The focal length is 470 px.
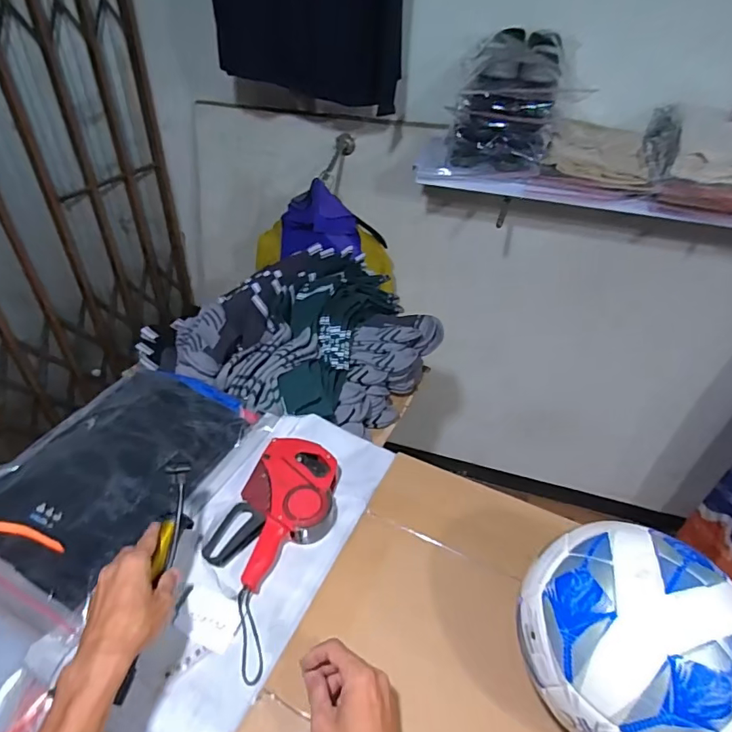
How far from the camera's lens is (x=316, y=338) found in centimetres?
88.6

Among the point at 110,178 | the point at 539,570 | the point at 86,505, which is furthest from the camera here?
the point at 110,178

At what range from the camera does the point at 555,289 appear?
1.576 m

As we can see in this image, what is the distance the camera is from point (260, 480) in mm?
699

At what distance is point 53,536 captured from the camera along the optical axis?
2.028ft

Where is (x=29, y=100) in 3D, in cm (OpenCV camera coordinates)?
(-96.4, -76.1, 135.7)

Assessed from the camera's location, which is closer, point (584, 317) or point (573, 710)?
point (573, 710)

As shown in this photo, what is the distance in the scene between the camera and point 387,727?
432 mm

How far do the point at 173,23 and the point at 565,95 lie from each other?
45.34 inches

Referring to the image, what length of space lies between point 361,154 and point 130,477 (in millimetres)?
1225

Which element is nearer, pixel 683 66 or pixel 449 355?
pixel 683 66

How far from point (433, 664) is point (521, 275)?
128.5 centimetres

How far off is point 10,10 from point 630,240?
1.816 m

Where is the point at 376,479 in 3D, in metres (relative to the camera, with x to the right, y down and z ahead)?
(0.017, 0.178, 0.743)

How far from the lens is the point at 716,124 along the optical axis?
4.053ft

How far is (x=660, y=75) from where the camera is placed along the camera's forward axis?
4.159ft

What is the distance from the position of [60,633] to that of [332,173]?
1407mm

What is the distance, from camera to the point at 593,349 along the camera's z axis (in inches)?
63.85

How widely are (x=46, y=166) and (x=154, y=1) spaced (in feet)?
1.922

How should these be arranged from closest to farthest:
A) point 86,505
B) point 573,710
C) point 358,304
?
point 573,710, point 86,505, point 358,304

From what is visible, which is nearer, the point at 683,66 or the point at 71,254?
the point at 683,66

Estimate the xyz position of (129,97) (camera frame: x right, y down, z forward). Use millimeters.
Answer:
(-800, -909, 1605)

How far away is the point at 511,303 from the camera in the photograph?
1635 millimetres
